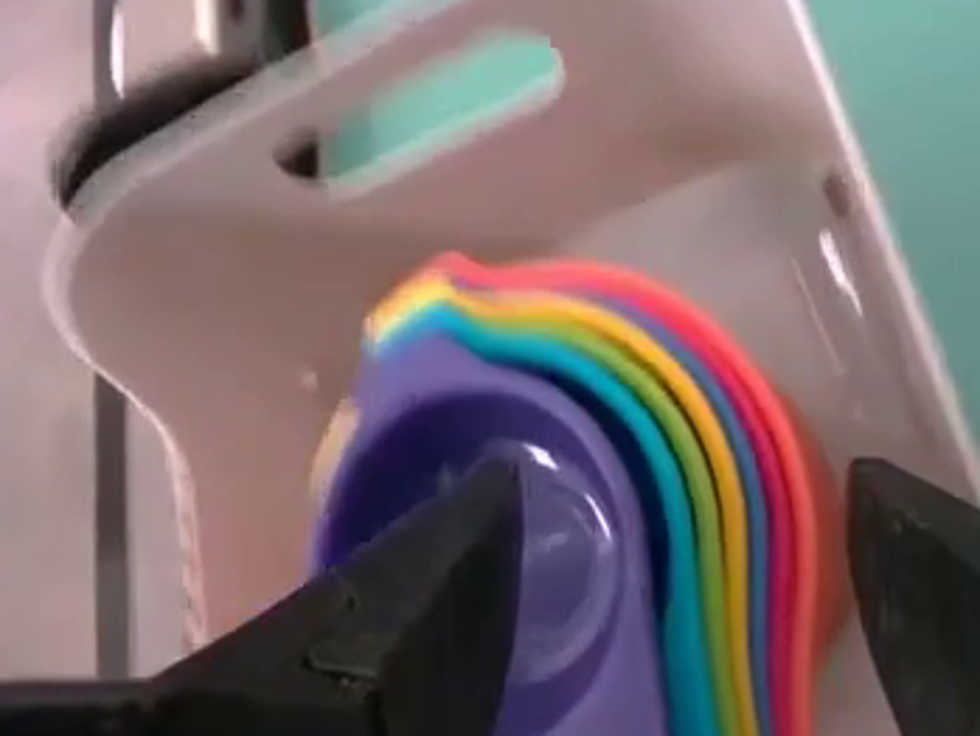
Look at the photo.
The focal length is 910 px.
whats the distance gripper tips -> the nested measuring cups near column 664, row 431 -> 1.1 centimeters.
